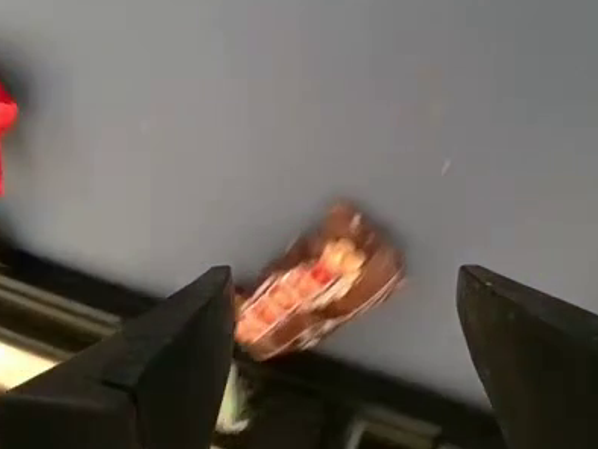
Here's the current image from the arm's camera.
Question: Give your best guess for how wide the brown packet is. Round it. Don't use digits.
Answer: Four centimetres.

